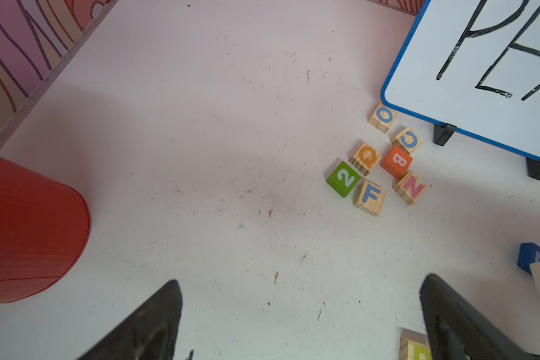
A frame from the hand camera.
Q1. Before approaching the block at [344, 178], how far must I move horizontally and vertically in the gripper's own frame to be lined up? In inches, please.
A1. To center the block at [344, 178] on the tool axis, the gripper moves 2.5 inches right and 2.2 inches down.

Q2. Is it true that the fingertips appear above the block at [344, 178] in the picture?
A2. No.

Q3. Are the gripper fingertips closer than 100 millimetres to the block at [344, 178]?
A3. No.

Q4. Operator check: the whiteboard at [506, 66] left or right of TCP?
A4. Pretty sure it's right.

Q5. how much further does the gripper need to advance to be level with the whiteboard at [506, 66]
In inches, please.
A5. Roughly 9.1 inches ahead of the tips.

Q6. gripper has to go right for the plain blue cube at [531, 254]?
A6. Yes.

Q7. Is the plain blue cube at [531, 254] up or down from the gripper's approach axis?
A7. Shift down.

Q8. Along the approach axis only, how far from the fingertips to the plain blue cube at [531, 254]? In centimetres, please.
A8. 14.2 centimetres.

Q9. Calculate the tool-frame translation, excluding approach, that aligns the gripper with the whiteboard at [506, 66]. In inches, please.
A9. It's 10.0 inches right and 2.4 inches up in the gripper's frame.

